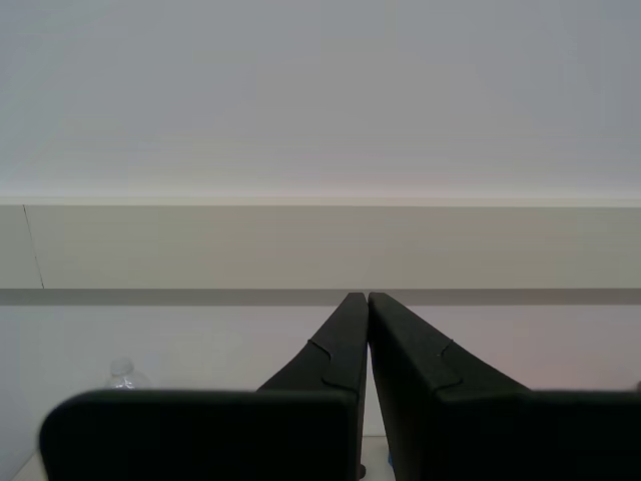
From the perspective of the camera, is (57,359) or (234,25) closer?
(234,25)

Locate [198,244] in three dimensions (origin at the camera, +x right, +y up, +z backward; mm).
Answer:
(-131, -3, -389)

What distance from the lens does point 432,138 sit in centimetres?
37.8

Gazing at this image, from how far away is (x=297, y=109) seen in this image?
367 millimetres

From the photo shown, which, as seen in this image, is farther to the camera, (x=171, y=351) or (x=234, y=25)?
(x=171, y=351)

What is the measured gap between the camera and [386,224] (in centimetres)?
38.6

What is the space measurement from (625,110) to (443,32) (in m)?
0.195

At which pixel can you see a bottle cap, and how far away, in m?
(122, 367), 0.467 m

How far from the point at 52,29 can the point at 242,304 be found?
31.0 cm

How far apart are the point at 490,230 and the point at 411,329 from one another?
1.127 ft

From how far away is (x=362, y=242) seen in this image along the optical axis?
15.40 inches

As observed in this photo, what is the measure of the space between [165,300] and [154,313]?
0.86 inches

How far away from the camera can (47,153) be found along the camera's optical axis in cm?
37.3

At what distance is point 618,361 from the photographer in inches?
18.27

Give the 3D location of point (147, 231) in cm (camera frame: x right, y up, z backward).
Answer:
(-18.0, 0.9, -38.3)

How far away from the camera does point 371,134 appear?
37.6cm

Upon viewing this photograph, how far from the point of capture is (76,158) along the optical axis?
1.233ft
